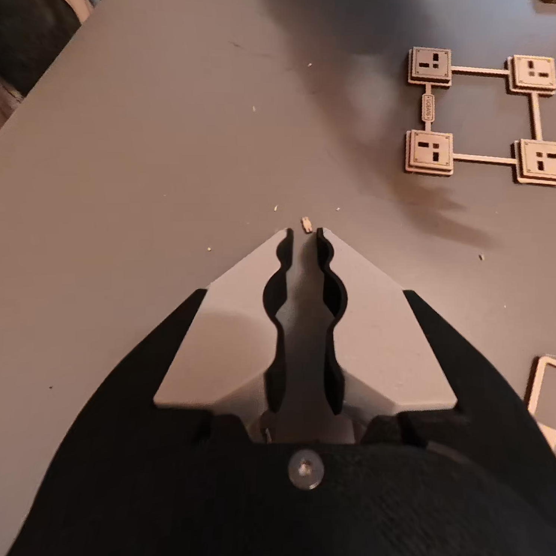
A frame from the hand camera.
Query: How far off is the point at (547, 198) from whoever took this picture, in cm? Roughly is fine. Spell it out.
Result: Fourteen centimetres
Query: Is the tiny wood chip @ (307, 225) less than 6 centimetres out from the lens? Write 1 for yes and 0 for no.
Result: 0
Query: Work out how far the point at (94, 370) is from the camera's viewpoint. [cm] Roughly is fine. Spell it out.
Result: Fifteen centimetres
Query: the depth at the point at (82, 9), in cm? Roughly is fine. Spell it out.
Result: Twenty-two centimetres
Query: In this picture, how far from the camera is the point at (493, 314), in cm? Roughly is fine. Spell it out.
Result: Fourteen centimetres
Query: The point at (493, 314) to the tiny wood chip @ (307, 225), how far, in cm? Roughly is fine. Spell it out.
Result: Ten centimetres
